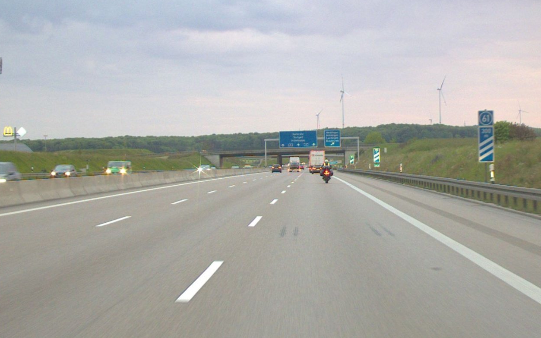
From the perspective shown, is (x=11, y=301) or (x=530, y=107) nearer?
(x=11, y=301)

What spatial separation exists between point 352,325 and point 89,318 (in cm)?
248

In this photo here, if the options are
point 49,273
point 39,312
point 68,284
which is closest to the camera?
point 39,312

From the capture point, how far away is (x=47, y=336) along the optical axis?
12.4m

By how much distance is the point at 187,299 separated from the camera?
15.7 metres

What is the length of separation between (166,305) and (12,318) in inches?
66.3

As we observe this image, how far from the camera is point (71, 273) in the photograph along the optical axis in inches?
756

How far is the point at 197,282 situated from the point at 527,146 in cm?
5857

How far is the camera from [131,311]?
1449 centimetres

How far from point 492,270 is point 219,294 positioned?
4.88 metres

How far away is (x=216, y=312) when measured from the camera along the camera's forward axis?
14.5 metres

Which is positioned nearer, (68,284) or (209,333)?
(209,333)

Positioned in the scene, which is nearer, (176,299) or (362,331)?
(362,331)

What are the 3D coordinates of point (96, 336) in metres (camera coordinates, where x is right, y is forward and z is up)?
(-1.46, 12.46, -1.39)

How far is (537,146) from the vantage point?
7120cm

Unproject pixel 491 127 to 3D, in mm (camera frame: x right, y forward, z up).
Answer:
(9207, 61510, 1740)

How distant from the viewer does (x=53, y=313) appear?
1434 centimetres

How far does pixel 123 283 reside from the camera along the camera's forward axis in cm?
1758

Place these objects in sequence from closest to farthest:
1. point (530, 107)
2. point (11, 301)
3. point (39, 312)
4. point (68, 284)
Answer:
point (39, 312) < point (11, 301) < point (68, 284) < point (530, 107)

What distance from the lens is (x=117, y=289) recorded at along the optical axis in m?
16.9

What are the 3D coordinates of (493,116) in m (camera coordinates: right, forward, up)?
(9.37, 62.00, 2.17)

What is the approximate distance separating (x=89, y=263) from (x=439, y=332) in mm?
9266

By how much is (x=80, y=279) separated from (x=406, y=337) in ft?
22.2
